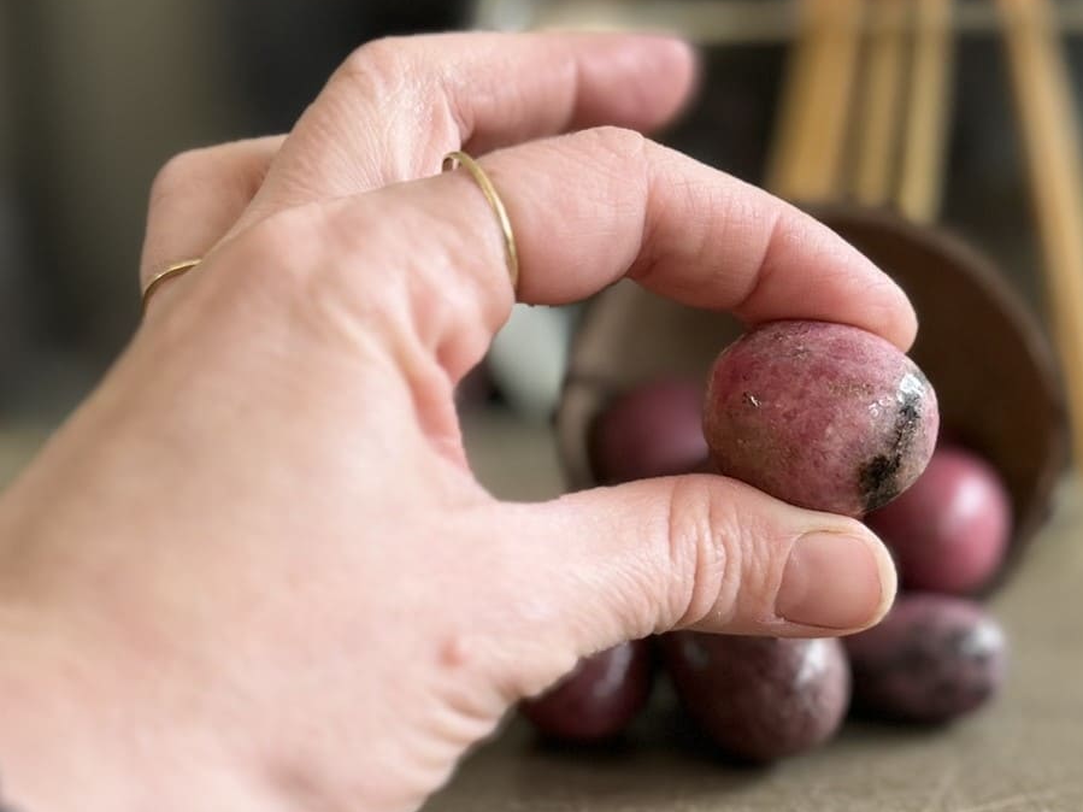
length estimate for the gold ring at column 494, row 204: 1.7 cm
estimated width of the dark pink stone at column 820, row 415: 2.8 cm
